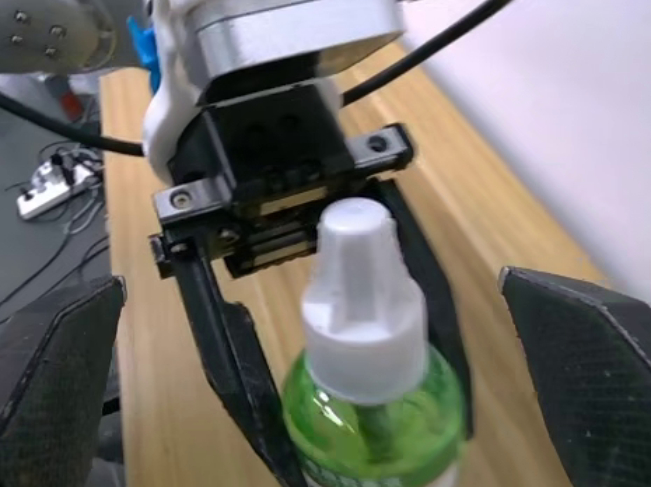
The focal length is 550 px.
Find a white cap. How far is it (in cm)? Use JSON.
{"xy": [363, 304], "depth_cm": 10.6}
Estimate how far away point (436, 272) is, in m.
0.164
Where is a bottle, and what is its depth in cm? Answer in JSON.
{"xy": [373, 403], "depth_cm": 11.5}
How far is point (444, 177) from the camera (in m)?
0.386
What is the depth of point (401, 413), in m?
0.116
